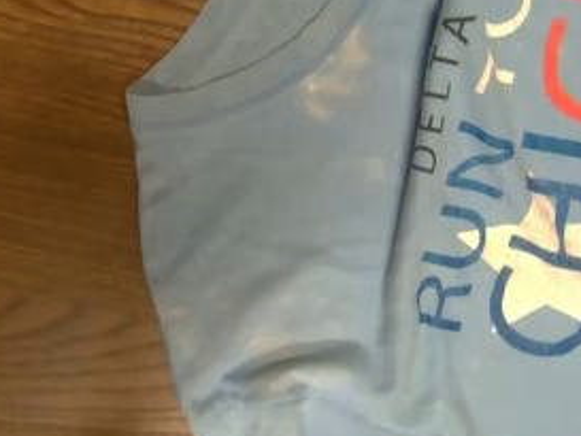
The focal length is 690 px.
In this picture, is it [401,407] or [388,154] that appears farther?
[401,407]

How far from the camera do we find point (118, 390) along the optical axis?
0.370 metres

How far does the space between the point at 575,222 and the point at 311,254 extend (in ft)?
0.432

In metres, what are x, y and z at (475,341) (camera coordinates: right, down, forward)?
(0.095, 0.065, 0.381)

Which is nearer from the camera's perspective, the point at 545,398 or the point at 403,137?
the point at 403,137

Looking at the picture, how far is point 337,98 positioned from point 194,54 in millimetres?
72

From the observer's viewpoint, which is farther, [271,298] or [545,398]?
[545,398]

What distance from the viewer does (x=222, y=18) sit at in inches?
12.99

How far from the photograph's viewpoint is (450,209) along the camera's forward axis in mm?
361

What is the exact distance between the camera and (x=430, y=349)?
379 mm

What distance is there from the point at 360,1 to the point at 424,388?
20.2cm

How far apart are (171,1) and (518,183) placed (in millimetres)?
191

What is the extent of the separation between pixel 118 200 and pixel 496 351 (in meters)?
0.214

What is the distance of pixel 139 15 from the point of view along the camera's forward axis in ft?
1.072

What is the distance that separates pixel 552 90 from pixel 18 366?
30.7 cm

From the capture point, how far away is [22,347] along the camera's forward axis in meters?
0.358

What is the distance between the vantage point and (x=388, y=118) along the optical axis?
34.8 centimetres

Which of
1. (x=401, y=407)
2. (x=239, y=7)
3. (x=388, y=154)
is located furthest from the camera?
(x=401, y=407)

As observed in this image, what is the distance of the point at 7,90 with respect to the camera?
32.8cm

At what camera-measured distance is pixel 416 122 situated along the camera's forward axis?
0.351 metres

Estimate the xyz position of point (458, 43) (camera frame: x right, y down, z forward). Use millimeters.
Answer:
(77, -82, 342)

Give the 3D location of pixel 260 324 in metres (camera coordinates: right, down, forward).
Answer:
(-0.017, 0.056, 0.365)

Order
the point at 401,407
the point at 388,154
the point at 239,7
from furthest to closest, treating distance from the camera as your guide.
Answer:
the point at 401,407 > the point at 388,154 > the point at 239,7
